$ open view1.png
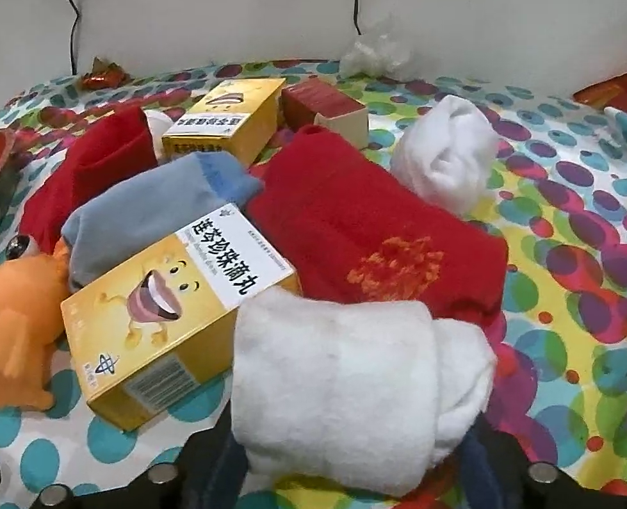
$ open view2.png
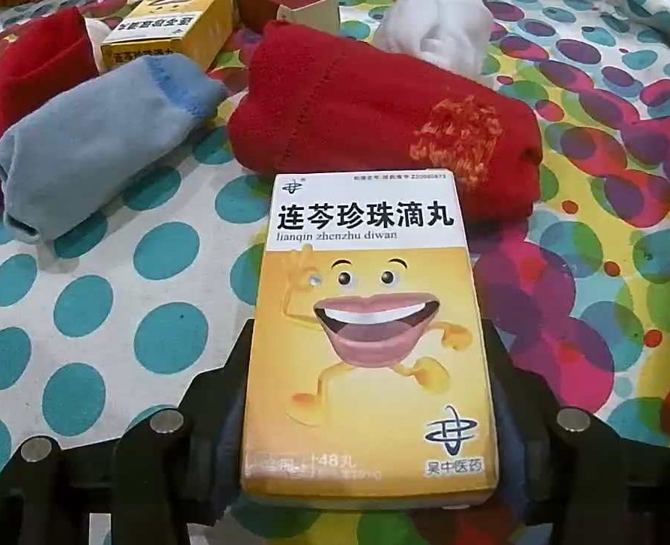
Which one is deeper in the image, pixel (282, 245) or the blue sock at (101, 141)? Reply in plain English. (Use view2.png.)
the blue sock at (101, 141)
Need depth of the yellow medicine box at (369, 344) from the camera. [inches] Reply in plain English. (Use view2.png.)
Maybe 3.8 in.
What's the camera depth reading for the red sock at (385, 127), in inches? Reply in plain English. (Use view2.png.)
Somewhere near 5.1 in.
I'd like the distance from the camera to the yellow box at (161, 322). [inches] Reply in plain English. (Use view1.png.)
Somewhere near 4.9 in.
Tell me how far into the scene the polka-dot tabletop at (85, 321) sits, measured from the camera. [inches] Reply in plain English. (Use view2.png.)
Around 5.5 in.
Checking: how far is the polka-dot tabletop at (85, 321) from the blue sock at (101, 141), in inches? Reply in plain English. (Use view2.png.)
About 2.4 in.
